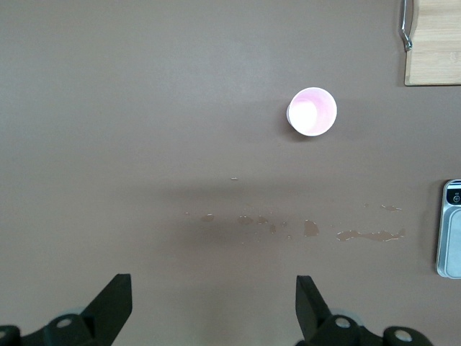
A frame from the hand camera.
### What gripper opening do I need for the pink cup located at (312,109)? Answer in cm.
approx. 8 cm

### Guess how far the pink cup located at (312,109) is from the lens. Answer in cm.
approx. 51 cm

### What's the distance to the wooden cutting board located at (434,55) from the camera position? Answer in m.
approx. 0.50 m

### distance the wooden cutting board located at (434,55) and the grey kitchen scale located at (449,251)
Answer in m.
approx. 0.37 m

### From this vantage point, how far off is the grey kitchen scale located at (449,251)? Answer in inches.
approx. 21 in

